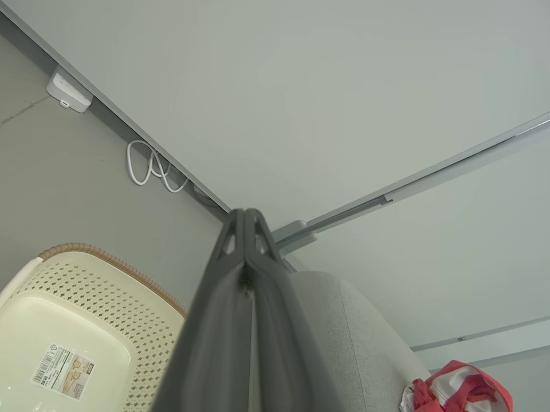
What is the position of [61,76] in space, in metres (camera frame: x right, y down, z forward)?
(-0.497, -0.303, 0.598)

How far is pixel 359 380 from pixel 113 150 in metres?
0.745

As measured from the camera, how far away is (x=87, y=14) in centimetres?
51.4

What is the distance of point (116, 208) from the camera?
2.052 feet

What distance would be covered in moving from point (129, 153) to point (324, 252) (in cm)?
74.0

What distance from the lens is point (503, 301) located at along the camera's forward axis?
4.182 feet

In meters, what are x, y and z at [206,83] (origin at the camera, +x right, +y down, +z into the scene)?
(-0.155, -0.281, 0.623)

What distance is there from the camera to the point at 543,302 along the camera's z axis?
128.1cm

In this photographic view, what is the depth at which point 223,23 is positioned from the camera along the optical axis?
1.777 ft

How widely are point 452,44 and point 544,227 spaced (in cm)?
75.7

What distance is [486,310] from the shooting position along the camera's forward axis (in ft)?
4.381

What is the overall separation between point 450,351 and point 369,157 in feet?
4.399

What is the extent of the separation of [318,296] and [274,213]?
1.141 feet

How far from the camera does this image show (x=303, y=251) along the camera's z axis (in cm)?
106.2

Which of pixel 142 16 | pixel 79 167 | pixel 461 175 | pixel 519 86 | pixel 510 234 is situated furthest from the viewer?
pixel 510 234

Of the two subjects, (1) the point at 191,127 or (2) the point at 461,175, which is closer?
(1) the point at 191,127

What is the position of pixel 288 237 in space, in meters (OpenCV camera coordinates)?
(0.051, 0.112, 1.018)

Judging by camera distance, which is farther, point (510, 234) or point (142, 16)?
point (510, 234)

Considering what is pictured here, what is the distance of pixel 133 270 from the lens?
41.5 centimetres

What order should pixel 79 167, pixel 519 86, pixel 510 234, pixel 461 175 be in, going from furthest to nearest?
pixel 510 234
pixel 461 175
pixel 519 86
pixel 79 167

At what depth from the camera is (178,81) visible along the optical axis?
0.617 metres

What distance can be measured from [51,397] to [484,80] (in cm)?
100.5
